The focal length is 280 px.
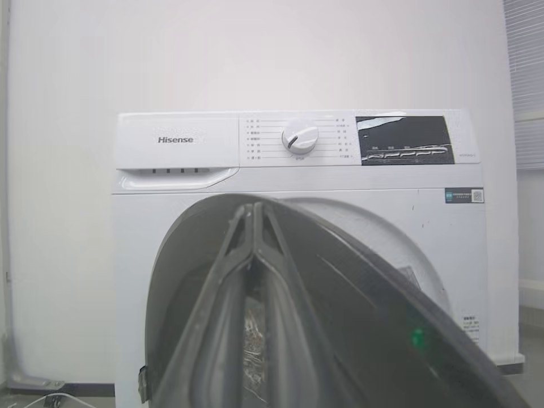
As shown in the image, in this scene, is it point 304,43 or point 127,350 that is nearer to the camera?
point 127,350

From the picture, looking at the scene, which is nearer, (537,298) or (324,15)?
(324,15)

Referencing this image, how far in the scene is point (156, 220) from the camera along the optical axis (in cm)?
43.5

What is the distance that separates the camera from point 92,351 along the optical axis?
1003mm

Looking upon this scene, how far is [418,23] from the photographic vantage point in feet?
3.565

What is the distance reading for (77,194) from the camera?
0.990m

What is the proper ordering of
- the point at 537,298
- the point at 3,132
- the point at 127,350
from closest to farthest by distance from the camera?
the point at 127,350, the point at 3,132, the point at 537,298

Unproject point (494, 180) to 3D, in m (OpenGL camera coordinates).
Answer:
(0.881, 0.093, -1.114)

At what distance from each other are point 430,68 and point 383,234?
959 mm

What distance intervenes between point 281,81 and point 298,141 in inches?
27.58

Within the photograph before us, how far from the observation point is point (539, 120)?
1213 millimetres

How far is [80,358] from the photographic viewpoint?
1.001 meters

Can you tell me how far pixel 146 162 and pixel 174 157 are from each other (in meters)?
0.046

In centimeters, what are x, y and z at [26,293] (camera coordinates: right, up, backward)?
(-92.3, -33.9, -98.4)

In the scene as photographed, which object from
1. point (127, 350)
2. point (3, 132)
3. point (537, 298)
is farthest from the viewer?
point (537, 298)

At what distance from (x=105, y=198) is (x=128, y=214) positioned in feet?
2.213

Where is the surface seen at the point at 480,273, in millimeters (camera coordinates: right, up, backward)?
(340, -114, -464)

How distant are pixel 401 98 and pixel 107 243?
1.231m

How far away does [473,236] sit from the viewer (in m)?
0.464

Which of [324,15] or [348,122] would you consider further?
[324,15]

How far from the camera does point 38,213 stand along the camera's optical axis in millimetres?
981

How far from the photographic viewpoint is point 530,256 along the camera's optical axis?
1.450 m

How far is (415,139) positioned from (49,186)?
118.5cm
